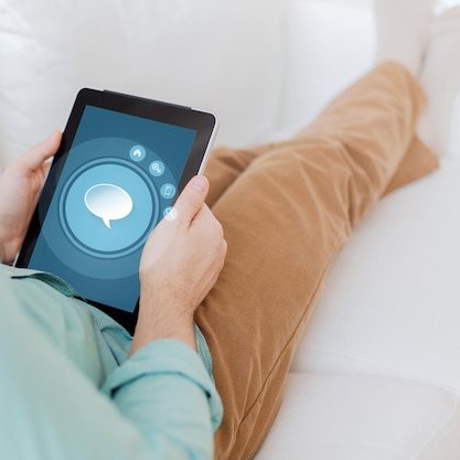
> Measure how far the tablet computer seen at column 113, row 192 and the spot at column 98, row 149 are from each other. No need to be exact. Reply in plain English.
The estimated distance from the spot at column 98, row 149 to the tablet computer seen at column 113, row 192 is 47 mm.
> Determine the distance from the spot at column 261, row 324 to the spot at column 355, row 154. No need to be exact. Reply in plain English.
The distance from the spot at column 261, row 324 to the spot at column 355, row 154 is 348 mm.
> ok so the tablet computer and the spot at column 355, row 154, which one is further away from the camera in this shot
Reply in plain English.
Between the tablet computer and the spot at column 355, row 154, the object deeper in the scene is the spot at column 355, row 154.
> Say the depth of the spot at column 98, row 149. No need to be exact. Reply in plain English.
The z-distance from the camera to the spot at column 98, row 149 is 1149 mm.
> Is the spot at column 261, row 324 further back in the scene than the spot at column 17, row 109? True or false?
false
